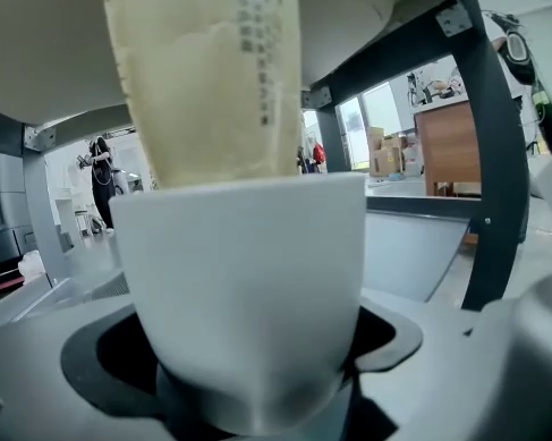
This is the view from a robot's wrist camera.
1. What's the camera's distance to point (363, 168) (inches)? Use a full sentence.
The distance between the lens and point (363, 168) is 168.7 in.
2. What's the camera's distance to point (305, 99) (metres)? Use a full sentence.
Point (305, 99) has a depth from the camera of 0.368 m.
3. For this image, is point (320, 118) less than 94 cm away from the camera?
Yep
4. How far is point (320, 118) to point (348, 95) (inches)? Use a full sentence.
As the crow flies, point (320, 118) to point (348, 95) is 3.8 in.
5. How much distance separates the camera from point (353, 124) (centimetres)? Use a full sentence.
The range from the camera to point (353, 124) is 405.2 cm.
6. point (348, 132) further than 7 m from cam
Nope
